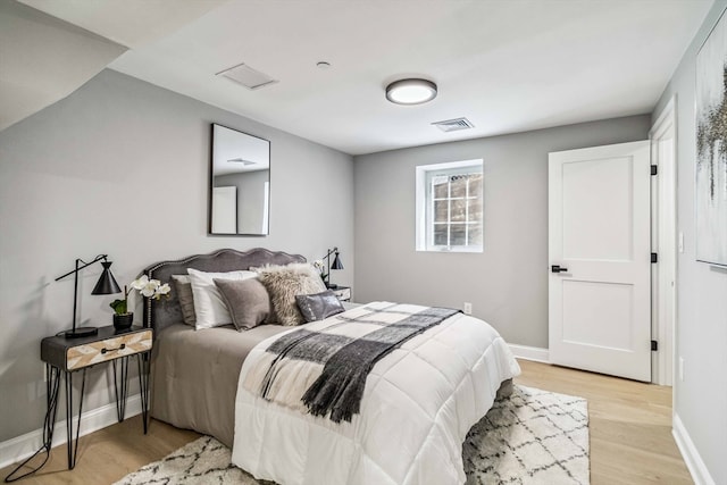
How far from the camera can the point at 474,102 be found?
3.16 m

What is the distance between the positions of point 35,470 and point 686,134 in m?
4.18

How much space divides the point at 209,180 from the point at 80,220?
1033 millimetres

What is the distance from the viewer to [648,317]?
3354 mm

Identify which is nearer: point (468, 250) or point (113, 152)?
point (113, 152)

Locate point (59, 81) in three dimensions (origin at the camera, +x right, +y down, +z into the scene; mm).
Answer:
(-1369, -727, 1682)

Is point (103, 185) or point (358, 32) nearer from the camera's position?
point (358, 32)

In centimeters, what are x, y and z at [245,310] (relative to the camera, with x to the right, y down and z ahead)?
(-83, 48, 264)

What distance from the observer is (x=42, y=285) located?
7.46 feet

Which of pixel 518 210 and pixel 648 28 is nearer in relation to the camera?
pixel 648 28

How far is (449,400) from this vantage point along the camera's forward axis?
5.96 ft

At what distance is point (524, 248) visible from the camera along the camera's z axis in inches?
158

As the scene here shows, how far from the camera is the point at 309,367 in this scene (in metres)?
1.93

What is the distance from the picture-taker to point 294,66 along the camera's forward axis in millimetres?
2514

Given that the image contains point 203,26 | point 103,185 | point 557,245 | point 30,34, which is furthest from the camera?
point 557,245

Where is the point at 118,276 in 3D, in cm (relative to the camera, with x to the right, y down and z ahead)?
(-172, 24, 262)

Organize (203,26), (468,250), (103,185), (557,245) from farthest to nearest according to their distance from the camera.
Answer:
(468,250), (557,245), (103,185), (203,26)

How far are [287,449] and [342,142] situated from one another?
11.3ft

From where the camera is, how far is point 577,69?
8.39ft

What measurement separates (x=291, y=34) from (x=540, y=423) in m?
2.96

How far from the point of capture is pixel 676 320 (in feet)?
8.03

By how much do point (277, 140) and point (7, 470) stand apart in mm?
3195

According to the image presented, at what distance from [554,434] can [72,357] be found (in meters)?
2.93
